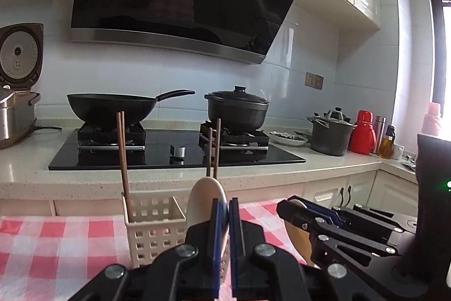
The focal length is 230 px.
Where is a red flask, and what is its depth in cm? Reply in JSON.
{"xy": [362, 141], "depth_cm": 109.5}
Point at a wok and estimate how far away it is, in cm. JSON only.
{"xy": [97, 109], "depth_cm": 56.6}
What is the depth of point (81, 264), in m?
0.301
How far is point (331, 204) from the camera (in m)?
0.885
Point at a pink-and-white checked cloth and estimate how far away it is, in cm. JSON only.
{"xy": [78, 244], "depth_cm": 34.4}
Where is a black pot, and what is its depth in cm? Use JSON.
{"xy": [242, 111], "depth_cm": 78.3}
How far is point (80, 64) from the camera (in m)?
0.795
